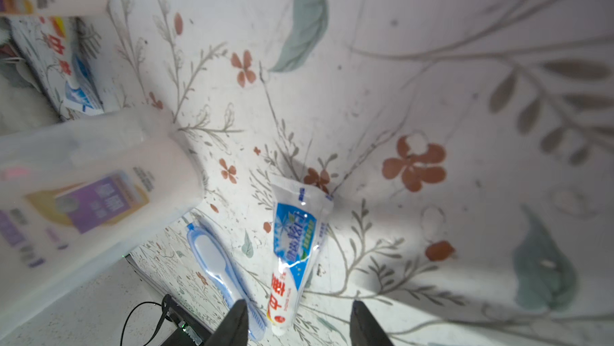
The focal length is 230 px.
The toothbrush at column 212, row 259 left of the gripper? yes
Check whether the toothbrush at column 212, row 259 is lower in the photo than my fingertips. no
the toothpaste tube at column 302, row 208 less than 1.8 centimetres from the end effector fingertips no
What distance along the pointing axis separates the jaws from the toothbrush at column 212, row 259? ~3 inches
